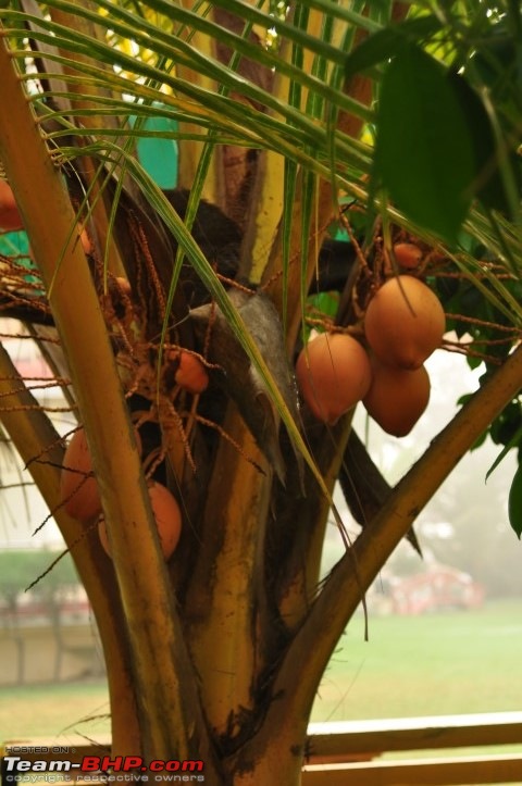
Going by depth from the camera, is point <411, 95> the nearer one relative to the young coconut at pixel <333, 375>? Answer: Yes.
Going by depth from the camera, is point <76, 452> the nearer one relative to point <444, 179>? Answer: No.
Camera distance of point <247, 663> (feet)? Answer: 11.4 ft from the camera.
